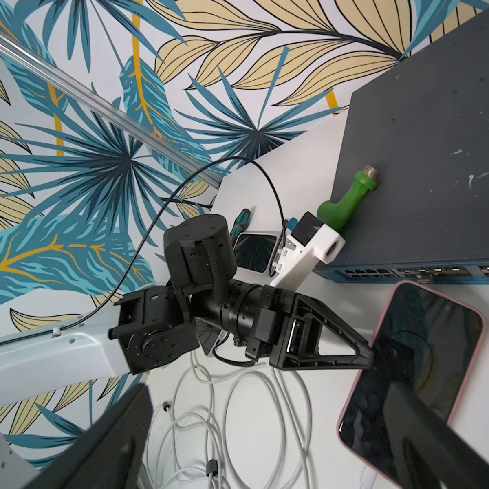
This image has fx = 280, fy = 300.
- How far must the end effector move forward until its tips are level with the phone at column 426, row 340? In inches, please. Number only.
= 4.6
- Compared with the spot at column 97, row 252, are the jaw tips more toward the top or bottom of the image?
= bottom
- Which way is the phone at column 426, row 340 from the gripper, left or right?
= right
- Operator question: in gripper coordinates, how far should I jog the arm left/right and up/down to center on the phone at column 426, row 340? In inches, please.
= right by 5.4 and down by 3.6
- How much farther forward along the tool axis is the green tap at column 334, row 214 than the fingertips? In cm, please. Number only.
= 24.9
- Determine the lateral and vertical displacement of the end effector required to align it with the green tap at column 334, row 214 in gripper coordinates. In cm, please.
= right by 7.9 and down by 3.4
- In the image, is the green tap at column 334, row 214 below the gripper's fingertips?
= no
